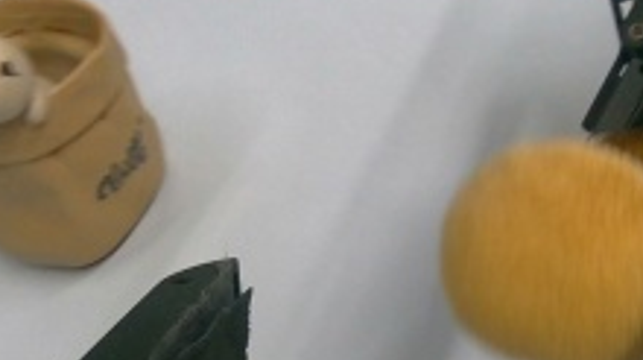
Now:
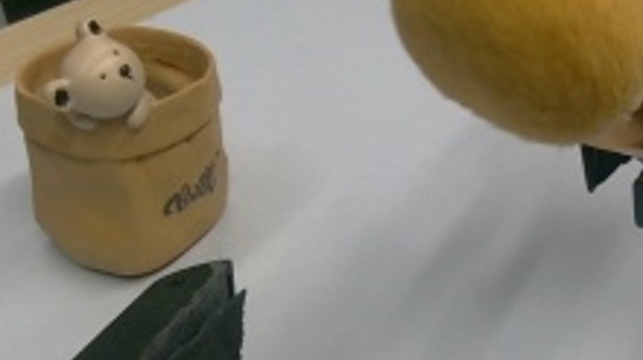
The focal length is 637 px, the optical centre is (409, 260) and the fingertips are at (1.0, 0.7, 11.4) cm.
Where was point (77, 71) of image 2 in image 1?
out of view
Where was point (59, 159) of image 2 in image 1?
out of view
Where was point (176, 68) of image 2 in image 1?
[71, 33]
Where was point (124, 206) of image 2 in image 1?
[53, 202]
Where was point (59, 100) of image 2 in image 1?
out of view
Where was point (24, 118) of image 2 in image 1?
out of view
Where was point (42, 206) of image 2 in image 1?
out of view
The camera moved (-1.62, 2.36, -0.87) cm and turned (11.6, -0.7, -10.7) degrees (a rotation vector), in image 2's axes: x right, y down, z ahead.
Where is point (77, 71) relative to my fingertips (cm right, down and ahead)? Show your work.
Match in image 1: out of view, so can't triangulate
Estimated depth: about 20.8 cm
Right of the camera = (x - centre x) * depth / focal length = (77 - 409) * 20.8 / 637 = -10.8 cm
Down from the camera = (y - centre y) * depth / focal length = (71 - 260) * 20.8 / 637 = -6.2 cm
From the fingertips = (right, down, depth) - fingertips = (-10.8, -6.2, 20.8) - (1.0, 0.7, 11.4) = (-11.8, -6.9, 9.4) cm
Between the fingers? no
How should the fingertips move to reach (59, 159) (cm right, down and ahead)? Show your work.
Match in image 1: out of view, so can't triangulate
Estimated depth: about 23.9 cm
Right of the camera = (x - centre x) * depth / focal length = (59 - 409) * 23.9 / 637 = -13.1 cm
Down from the camera = (y - centre y) * depth / focal length = (159 - 260) * 23.9 / 637 = -3.8 cm
From the fingertips = (right, down, depth) - fingertips = (-13.1, -3.8, 23.9) - (1.0, 0.7, 11.4) = (-14.1, -4.5, 12.5) cm
Between the fingers? no
